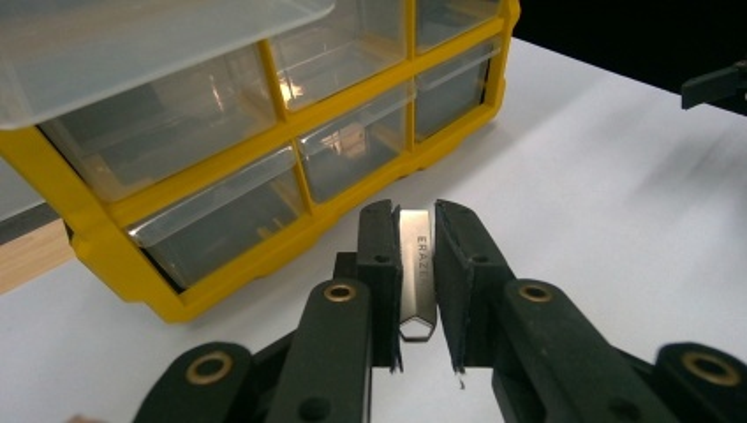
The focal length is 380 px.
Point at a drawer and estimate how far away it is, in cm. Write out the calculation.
Position in the image: (131, 138)
Edges: (72, 164), (266, 90)
Size in the image = sqrt((266 - 72)^2 + (164 - 90)^2) = 208 px
Real size: about 11.0 cm
Distance = focal length * real size / size in the image = 380 * 11.0 / 208 = 20.1 cm
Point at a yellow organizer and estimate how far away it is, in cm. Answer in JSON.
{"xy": [198, 173], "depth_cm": 23.4}
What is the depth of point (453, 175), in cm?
39.0
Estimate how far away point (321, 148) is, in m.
0.283
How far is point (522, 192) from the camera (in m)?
0.369
